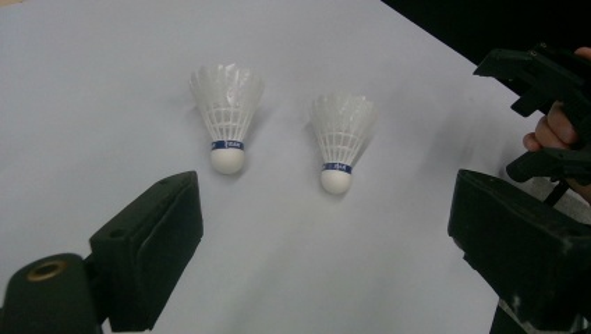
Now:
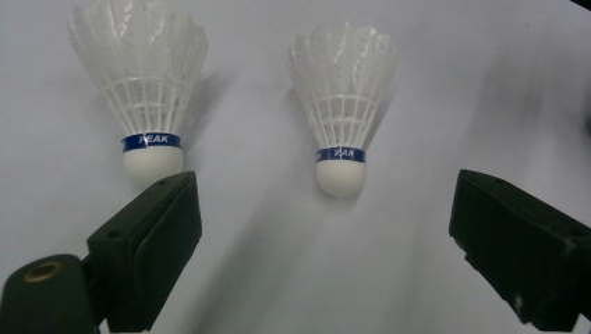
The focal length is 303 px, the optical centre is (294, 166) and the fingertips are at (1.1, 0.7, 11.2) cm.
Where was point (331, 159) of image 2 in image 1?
[331, 169]
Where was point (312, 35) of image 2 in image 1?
[329, 96]
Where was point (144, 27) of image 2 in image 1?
[236, 81]
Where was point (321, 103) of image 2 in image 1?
[329, 136]
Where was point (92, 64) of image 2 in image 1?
[203, 97]
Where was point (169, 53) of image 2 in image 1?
[247, 97]
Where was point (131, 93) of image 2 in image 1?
[223, 117]
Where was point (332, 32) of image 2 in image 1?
[340, 97]
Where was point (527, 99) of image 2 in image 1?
[465, 149]
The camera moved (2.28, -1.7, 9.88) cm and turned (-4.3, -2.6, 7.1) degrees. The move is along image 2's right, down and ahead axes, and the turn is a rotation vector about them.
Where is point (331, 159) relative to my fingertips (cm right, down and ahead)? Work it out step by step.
In image 1: (331, 169)
Lens distortion: small, but the point shifts too little to triangulate reliably
Estimated depth ≈ 14.8 cm
Right of the camera = (x − centre x) × depth ÷ focal length = (331 − 294) × 14.8 ÷ 303 = 1.8 cm
Down from the camera = (y − centre y) × depth ÷ focal length = (159 − 166) × 14.8 ÷ 303 = -0.3 cm
From the fingertips = (right, down, depth) − fingertips = (1.8, -0.3, 14.8) − (1.1, 0.7, 11.2) = (0.7, -1.0, 3.6) cm
Would closing now pinch that exact spot? no
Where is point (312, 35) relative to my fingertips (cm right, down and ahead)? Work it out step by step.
In image 1: (329, 96)
Lens distortion: small
Without the rotation = (329, 96) rotated by (4.3, 2.6, -7.1) degrees = (333, 66)
Parallax in y = 66 − 35 = 31 px
Pixels from centre = 66 − 166 = -100 px
Depth = (focal length × move down − pixels from centre × move ahead) ÷ parallax = (303 × (-1.7) − (-100) × 9.88) ÷ 31 = (-515.1 − (-988)) ÷ 31 = 472.9 ÷ 31 = 15.3 cm
Right of the camera = (x − centre x) × depth ÷ focal length = (312 − 294) × 15.3 ÷ 303 = 0.9 cm
Down from the camera = (y − centre y) × depth ÷ focal length = (35 − 166) × 15.3 ÷ 303 = -6.6 cm
From the fingertips = (right, down, depth) − fingertips = (0.9, -6.6, 15.3) − (1.1, 0.7, 11.2) = (-0.2, -7.3, 4.1) cm
Would closing now pinch that exact spot? no
